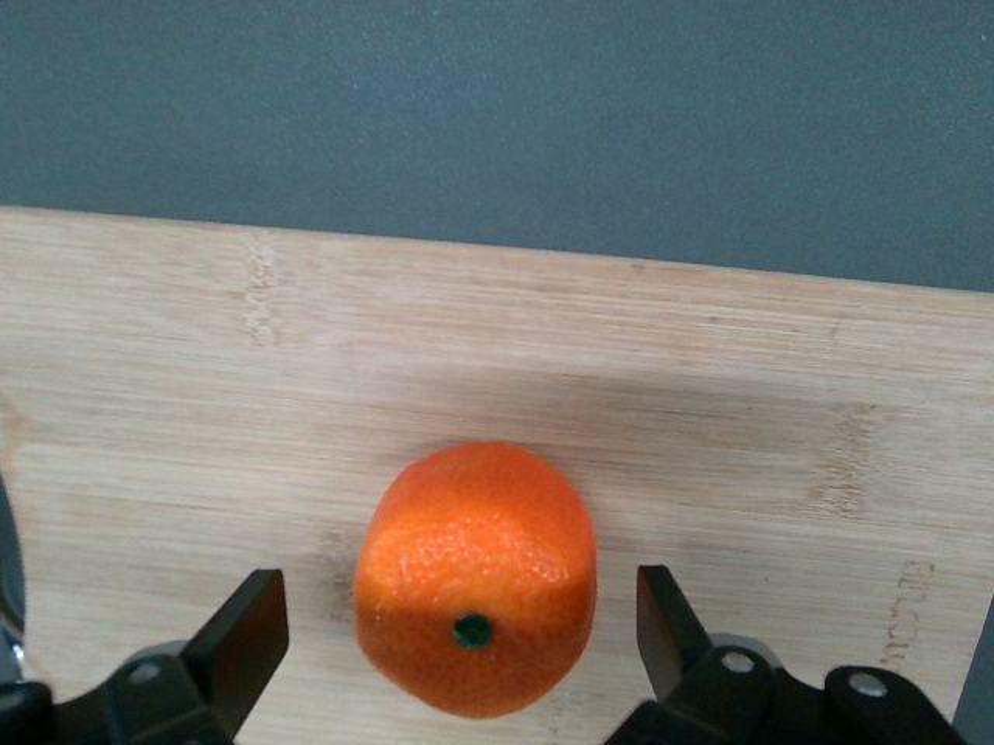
my fingertips and the orange, less than 6 centimetres apart? yes
